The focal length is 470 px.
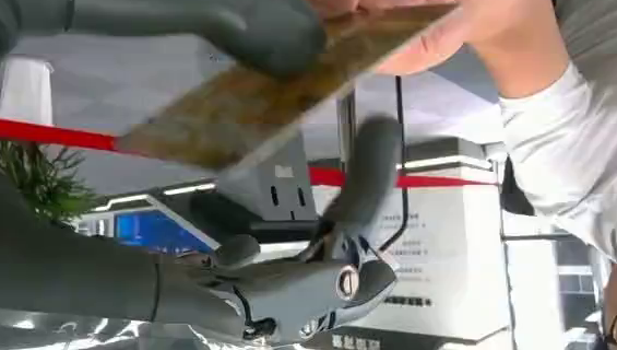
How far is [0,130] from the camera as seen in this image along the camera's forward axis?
72.3 centimetres

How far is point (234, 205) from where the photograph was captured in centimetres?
115.4

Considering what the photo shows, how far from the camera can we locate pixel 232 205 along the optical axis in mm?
1155

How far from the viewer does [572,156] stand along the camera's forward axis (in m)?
0.608
